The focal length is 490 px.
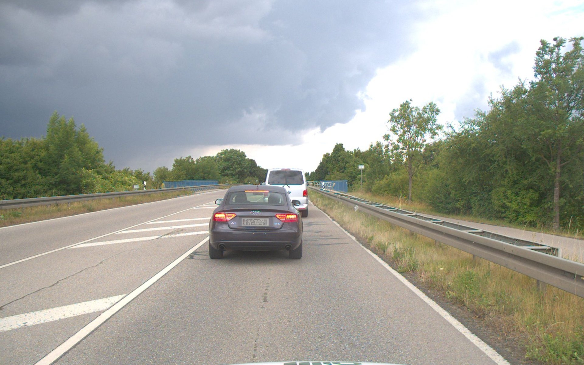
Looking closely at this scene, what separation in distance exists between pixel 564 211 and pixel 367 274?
39.8ft

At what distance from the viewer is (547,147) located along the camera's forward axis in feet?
58.9

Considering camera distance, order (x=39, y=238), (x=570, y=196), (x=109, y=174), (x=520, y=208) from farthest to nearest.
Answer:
(x=109, y=174), (x=520, y=208), (x=570, y=196), (x=39, y=238)

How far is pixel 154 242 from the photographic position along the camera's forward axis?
12.0 m

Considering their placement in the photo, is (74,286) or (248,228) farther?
(248,228)

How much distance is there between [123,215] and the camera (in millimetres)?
21270

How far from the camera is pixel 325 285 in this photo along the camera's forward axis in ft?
23.8

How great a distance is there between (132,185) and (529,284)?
1358 inches

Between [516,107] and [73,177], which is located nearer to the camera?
[516,107]

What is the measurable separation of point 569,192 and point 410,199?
15.5 metres

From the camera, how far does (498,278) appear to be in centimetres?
636

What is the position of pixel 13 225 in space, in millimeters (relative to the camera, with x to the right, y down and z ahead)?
(-9313, 1429, 16124)

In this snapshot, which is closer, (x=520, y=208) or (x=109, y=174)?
(x=520, y=208)

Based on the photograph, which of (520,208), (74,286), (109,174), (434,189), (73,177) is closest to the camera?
(74,286)

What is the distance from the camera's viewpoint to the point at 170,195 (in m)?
41.7

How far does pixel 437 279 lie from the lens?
7.00 meters

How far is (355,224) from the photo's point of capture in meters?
15.7

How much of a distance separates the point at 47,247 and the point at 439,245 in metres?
8.69

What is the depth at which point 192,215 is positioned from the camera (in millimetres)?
21503

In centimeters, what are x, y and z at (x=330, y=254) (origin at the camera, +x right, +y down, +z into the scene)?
(72, 150, 1034)

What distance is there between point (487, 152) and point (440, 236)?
36.8 ft

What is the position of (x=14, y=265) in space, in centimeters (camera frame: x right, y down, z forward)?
(-508, 146, 883)

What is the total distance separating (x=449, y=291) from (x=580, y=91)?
39.3 ft
